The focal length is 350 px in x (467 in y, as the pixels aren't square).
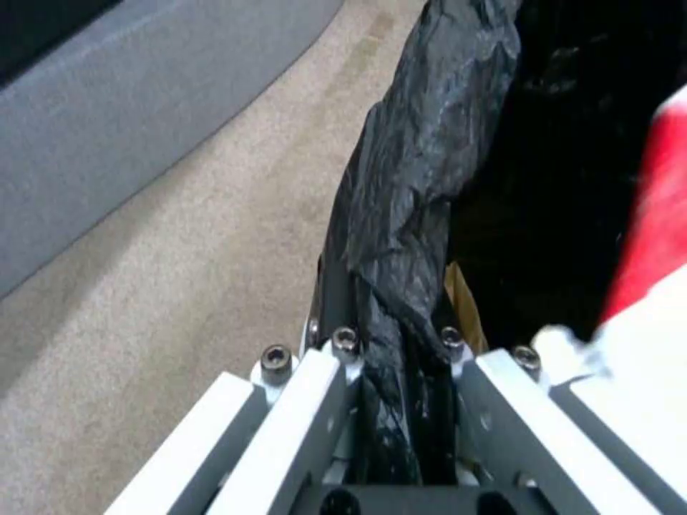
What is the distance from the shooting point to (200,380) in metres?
0.414

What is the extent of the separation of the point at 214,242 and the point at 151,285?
0.092 m

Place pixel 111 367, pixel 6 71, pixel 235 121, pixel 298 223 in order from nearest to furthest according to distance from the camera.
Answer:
1. pixel 6 71
2. pixel 111 367
3. pixel 298 223
4. pixel 235 121

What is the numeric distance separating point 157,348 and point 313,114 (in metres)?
0.394

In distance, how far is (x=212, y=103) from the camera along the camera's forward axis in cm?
56.3

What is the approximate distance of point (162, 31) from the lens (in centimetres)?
44.6

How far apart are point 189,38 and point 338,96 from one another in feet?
0.912

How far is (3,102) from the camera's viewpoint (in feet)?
1.117

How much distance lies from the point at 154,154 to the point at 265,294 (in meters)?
0.234

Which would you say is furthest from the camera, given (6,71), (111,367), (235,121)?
(235,121)

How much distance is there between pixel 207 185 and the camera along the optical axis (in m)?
0.546

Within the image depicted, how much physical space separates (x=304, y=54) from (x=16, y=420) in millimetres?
625

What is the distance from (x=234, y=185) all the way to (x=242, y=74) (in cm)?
15.2

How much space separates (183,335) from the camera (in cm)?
43.6

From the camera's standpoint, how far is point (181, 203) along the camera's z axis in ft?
1.725

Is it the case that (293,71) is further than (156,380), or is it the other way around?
(293,71)

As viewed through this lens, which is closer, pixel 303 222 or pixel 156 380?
pixel 156 380

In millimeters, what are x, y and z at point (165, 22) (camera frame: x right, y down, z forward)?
(-230, -226, 444)

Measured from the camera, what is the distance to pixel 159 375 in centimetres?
41.2

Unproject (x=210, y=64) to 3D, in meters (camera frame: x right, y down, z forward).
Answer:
(-0.204, -0.219, 0.525)

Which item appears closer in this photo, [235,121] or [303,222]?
[303,222]

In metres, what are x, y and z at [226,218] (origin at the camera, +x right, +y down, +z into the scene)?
(-0.177, -0.043, 0.523)

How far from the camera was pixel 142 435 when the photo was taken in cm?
38.2
